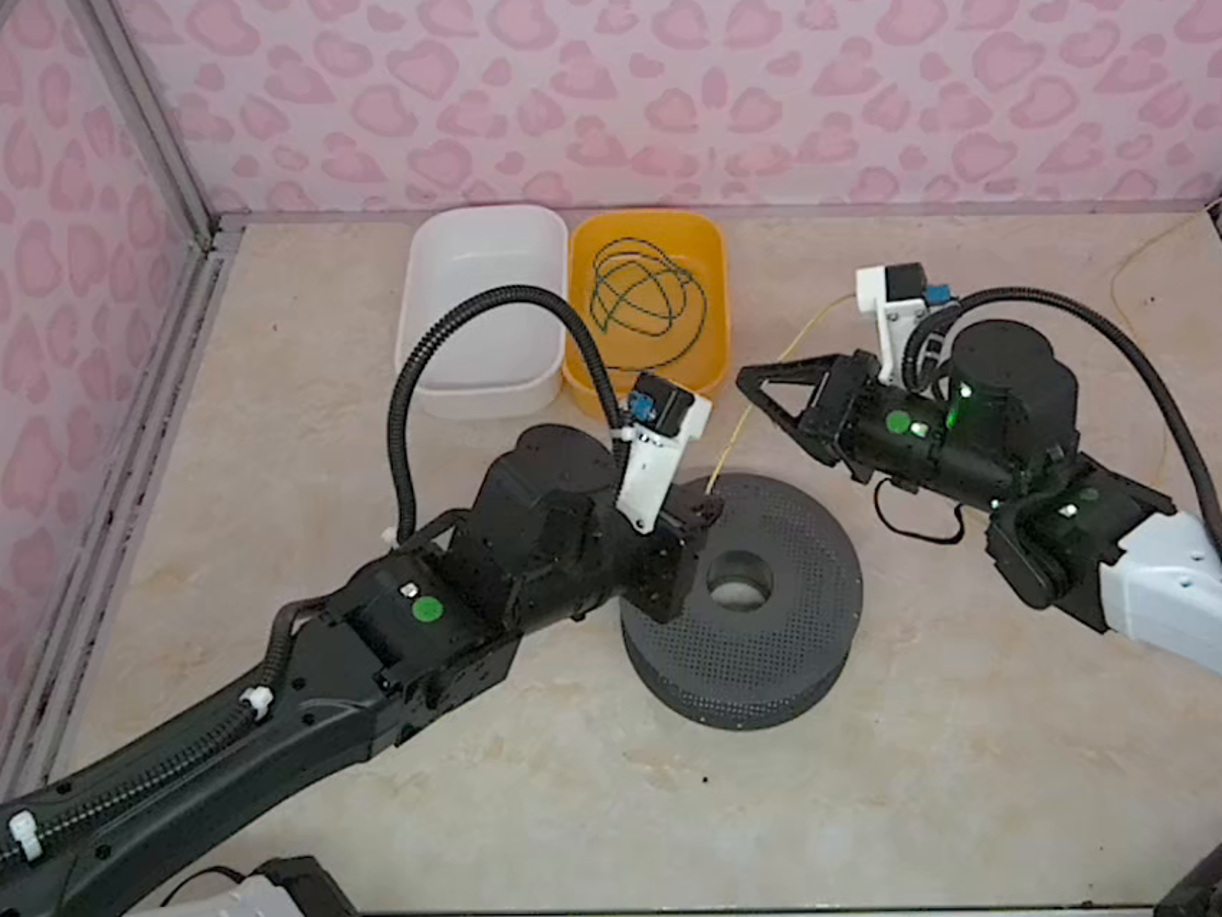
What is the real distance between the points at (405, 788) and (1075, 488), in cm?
56.0
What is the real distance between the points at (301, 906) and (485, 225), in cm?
66.8
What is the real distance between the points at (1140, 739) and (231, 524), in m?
0.806
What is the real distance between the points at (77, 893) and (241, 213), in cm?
94.1
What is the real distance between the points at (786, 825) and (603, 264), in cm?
57.4
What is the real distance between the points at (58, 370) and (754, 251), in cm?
70.8
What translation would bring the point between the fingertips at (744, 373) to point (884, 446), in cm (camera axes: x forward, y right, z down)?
-8.3, 8.2, 4.2
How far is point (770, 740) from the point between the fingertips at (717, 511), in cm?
23.3
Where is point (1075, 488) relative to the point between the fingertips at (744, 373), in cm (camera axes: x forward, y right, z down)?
-14.2, 18.2, 5.8
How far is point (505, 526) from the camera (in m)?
0.564
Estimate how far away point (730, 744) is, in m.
0.858
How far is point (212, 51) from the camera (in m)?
1.094
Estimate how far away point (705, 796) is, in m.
0.835
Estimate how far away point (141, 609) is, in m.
0.948
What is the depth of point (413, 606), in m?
0.555
